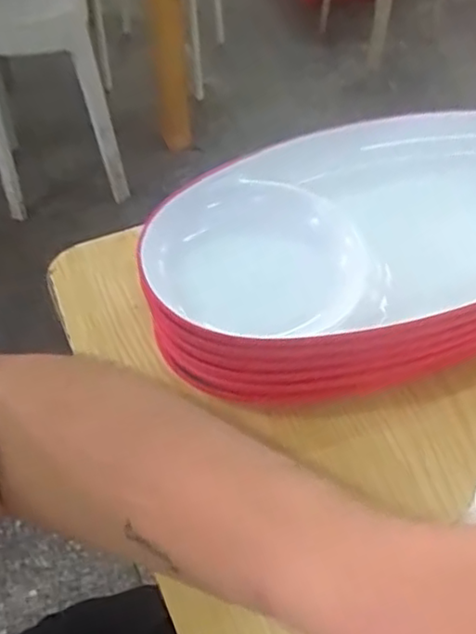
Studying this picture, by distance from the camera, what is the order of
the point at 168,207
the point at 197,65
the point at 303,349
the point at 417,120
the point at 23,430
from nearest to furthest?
1. the point at 23,430
2. the point at 303,349
3. the point at 168,207
4. the point at 417,120
5. the point at 197,65

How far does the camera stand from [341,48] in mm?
2187

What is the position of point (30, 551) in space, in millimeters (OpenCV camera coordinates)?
(-356, 402, 1116)

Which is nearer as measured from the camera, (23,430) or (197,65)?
(23,430)

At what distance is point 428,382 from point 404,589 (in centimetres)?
30.5

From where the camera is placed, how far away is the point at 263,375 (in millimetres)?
392

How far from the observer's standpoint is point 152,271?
39.4 centimetres

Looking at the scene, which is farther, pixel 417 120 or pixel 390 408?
pixel 417 120

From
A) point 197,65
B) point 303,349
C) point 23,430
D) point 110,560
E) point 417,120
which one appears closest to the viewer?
point 23,430

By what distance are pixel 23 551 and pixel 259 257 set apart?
0.88 metres

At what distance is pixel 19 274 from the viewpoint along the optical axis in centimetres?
162.2

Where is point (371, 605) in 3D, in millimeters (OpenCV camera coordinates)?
(33, 72, 160)

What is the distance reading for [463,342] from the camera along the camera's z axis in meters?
0.41

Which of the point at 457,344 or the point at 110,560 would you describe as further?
the point at 110,560

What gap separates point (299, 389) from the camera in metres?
0.40

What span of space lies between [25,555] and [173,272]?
886mm

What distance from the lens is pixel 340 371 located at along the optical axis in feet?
1.30

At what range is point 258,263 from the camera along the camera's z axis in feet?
1.52

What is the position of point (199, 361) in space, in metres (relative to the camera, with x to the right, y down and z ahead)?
(-0.023, 0.027, 0.395)

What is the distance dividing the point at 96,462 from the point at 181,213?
0.710 ft

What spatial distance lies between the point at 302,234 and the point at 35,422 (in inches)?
9.64

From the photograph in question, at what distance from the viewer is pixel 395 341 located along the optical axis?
0.39 meters

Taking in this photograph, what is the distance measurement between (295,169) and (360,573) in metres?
0.35
